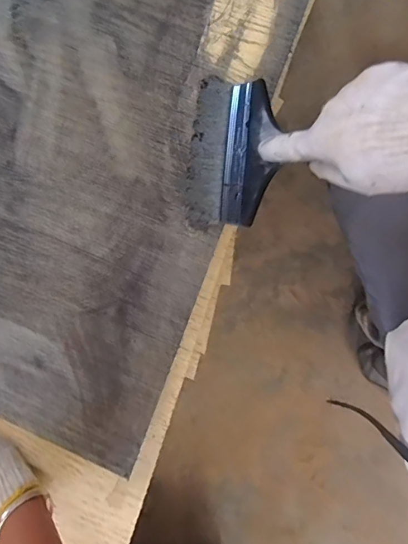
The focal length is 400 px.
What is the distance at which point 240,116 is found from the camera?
42.9 cm

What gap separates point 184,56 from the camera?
438 mm

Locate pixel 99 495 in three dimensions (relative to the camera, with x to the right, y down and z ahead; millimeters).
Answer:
(-120, 223, 505)

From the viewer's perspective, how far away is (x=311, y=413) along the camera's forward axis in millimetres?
791

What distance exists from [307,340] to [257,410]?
145mm

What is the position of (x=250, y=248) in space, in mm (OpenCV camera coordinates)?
(81, -60, 774)

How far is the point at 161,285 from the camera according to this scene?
1.538ft

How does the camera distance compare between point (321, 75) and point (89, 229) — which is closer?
point (89, 229)

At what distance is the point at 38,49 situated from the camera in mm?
412

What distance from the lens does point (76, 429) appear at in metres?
0.468

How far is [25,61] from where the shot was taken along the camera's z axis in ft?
1.351

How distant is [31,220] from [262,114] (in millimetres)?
287

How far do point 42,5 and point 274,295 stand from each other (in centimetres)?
60.6

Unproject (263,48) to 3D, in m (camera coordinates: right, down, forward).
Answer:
(0.076, -0.280, 0.451)

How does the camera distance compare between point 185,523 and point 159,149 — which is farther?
point 185,523

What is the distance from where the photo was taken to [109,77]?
428 mm

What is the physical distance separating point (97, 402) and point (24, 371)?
0.086 metres

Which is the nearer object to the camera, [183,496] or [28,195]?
[28,195]

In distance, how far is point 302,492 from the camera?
79.2 centimetres

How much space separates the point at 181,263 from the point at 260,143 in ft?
0.525

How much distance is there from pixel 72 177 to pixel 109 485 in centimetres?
33.5
